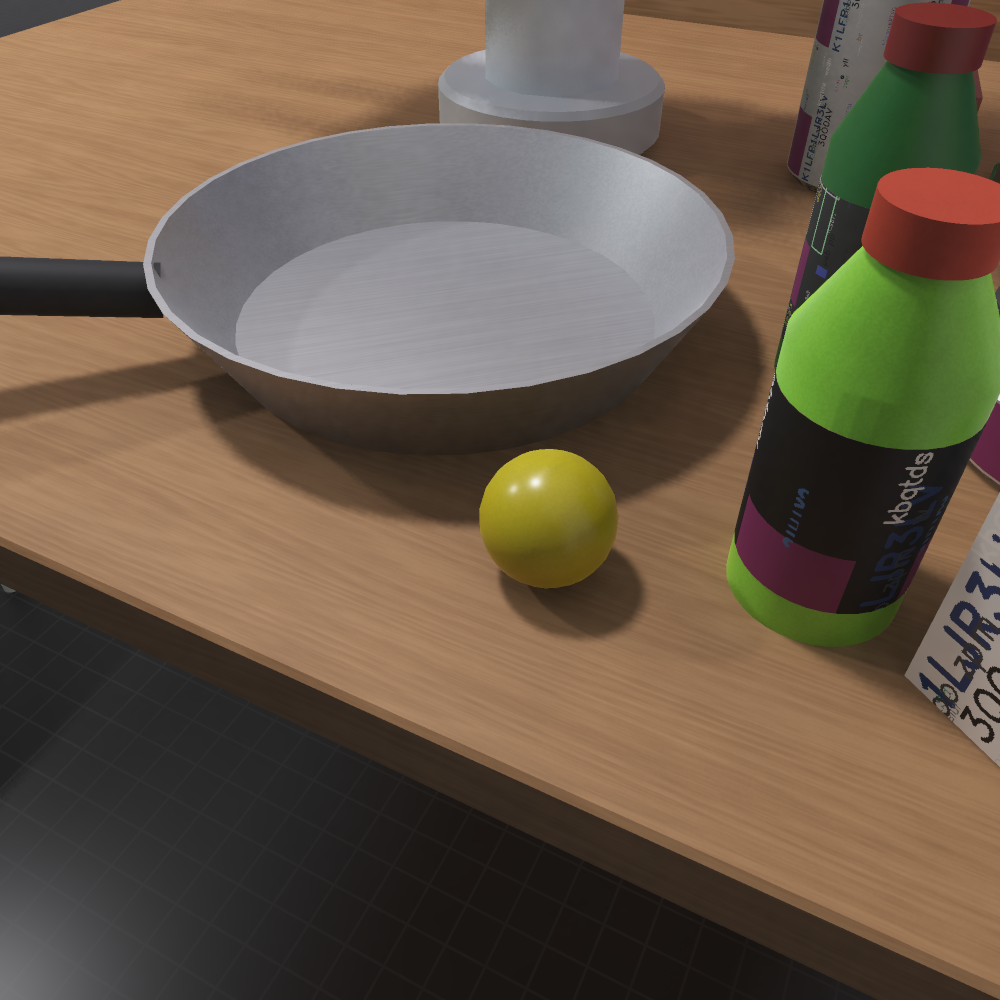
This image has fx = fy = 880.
How far from the pan at (420, 281) is the ball at (548, 518)?

205 mm

How much more distant than the bottle at (873, 413) is the pan at (420, 281)?

209 mm

Let me know the depth of the ball at (548, 518).

249 mm

Please report the distance between the lens and pixel (710, 219).

378 mm

